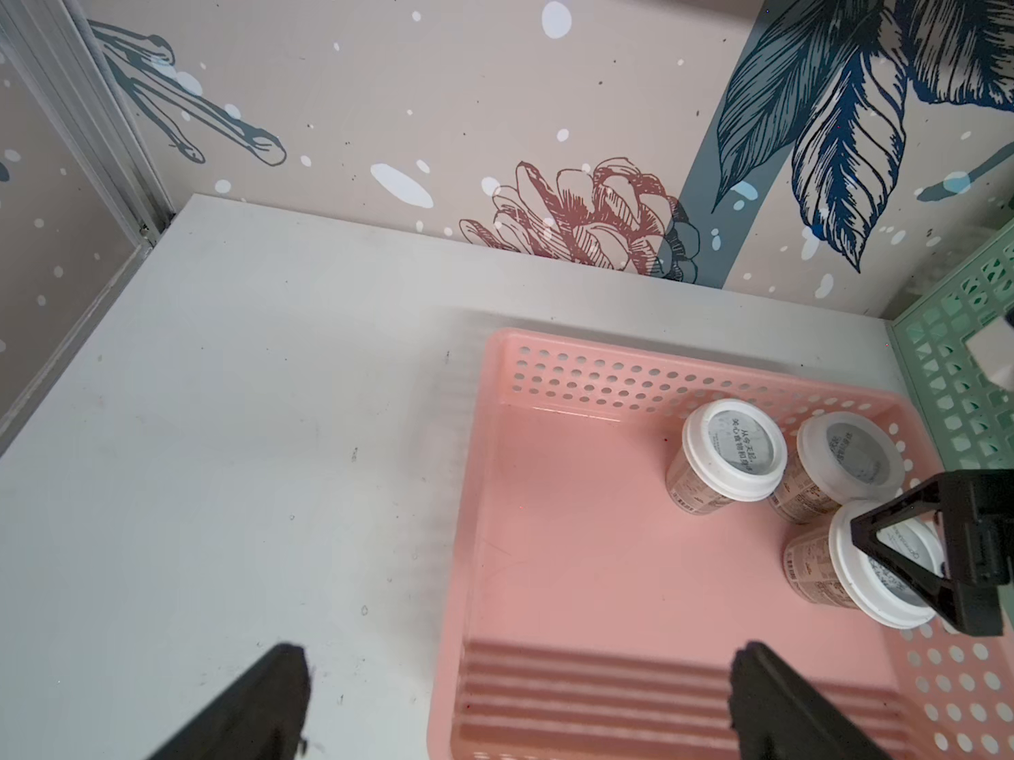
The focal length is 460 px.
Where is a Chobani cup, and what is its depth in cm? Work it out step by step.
Location: (730, 461)
Edge pixels: (709, 513), (750, 404)
Apparent size = sqrt((750 - 709)**2 + (513 - 404)**2) = 116 px
Physical size ~ 8.3 cm
Distance from the camera = focal length * physical size / apparent size = 460 * 8.3 / 116 = 32.9 cm
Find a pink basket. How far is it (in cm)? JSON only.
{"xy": [607, 600], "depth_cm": 33.2}
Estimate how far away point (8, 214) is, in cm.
37.2
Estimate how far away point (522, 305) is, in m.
0.471
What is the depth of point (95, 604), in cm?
29.1
